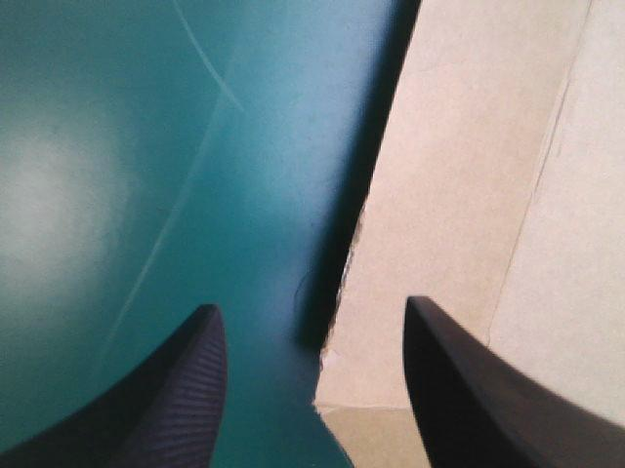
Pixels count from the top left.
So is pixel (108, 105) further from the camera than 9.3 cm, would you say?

Yes.

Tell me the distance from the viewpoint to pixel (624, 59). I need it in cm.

Roughly 26.1 cm.

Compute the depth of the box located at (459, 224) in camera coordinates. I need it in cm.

Approximately 25.4 cm.

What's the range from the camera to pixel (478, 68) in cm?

Approximately 25.2 cm.

